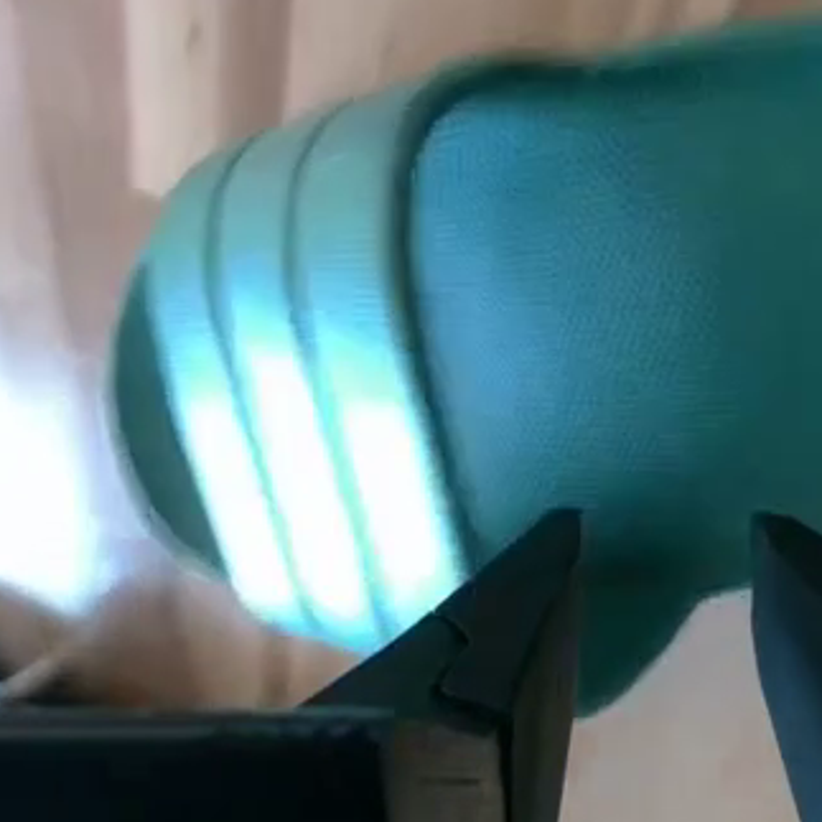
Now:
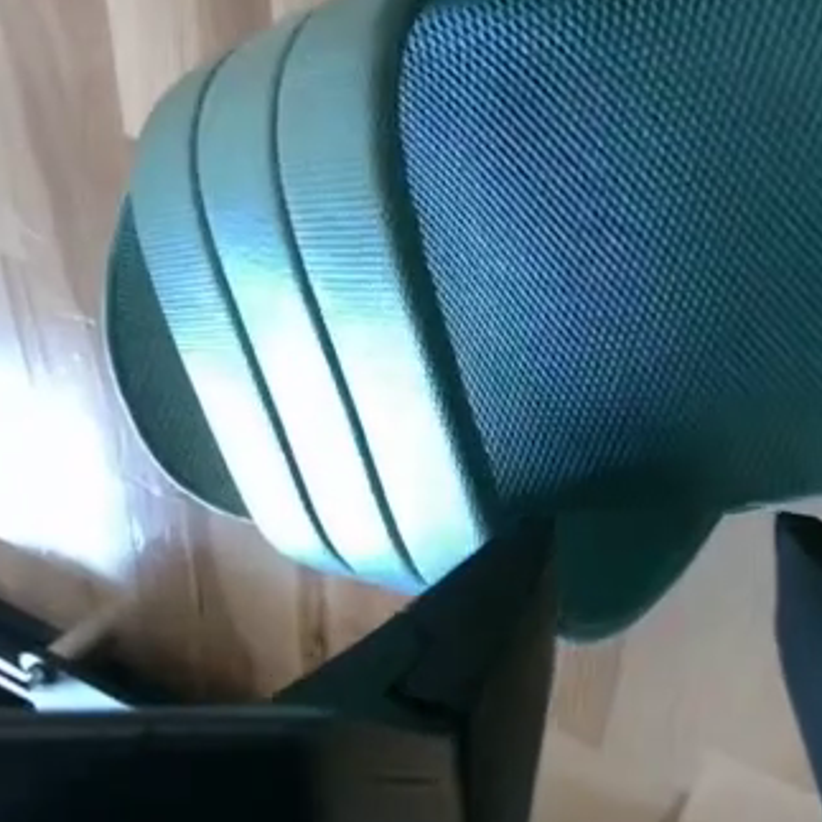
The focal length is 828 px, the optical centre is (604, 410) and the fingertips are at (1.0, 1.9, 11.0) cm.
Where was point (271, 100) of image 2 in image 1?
[291, 185]
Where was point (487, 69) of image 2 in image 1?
[501, 169]
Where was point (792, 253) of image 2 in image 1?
[783, 347]
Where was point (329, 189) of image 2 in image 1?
[338, 268]
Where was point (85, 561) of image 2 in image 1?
[44, 598]
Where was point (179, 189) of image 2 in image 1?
[190, 261]
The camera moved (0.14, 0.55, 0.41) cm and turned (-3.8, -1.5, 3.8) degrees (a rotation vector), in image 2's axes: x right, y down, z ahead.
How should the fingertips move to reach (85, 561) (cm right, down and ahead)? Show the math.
In image 1: (44, 598)
Lens distortion: small, but the shift is too small to rely on once the turn is undone
Depth by eye ≈ 28.9 cm
Right of the camera ≈ -18.4 cm
Down from the camera ≈ 5.3 cm
From the fingertips = (right, down, depth) - fingertips = (-18.4, 5.3, 28.9) - (1.0, 1.9, 11.0) = (-19.4, 3.4, 17.9) cm
Between the fingers? no
